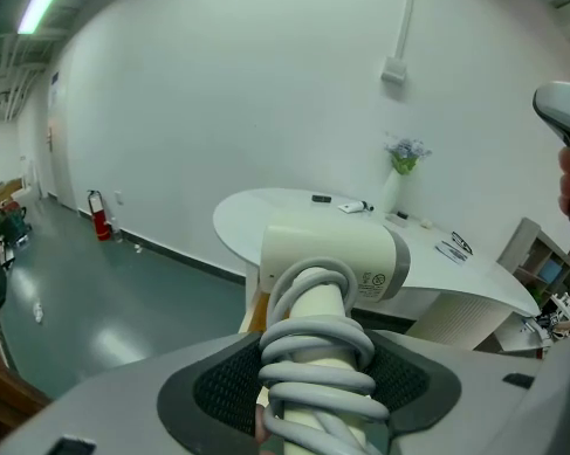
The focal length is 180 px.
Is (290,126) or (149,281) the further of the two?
(149,281)

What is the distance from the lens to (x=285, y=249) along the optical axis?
0.407ft

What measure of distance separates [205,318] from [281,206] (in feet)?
2.64

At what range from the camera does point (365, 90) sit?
0.58 meters

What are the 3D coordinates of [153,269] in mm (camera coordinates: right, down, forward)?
(-937, 276, 1118)

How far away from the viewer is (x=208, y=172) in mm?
910

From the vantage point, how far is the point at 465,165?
1.768 feet

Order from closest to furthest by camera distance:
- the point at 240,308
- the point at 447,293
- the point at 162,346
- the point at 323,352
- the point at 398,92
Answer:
the point at 323,352
the point at 447,293
the point at 398,92
the point at 162,346
the point at 240,308

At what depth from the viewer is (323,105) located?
650 mm

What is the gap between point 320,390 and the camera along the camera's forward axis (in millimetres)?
57

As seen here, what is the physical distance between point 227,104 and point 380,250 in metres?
0.93

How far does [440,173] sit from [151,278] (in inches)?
68.86

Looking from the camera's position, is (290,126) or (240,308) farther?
(240,308)

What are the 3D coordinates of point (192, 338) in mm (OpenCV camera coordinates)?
(-495, 555, 776)

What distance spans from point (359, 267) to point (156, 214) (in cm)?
141.6

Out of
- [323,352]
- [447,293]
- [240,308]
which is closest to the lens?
[323,352]

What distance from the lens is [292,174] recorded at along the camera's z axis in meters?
0.80

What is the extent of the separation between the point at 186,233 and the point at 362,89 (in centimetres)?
123.5

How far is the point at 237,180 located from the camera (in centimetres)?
88.3

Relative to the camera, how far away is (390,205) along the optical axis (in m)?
0.67

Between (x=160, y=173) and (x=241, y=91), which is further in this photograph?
(x=160, y=173)

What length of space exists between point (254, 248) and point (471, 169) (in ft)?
3.19

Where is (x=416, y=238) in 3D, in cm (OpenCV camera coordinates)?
(44.8, 2.9, 50.6)
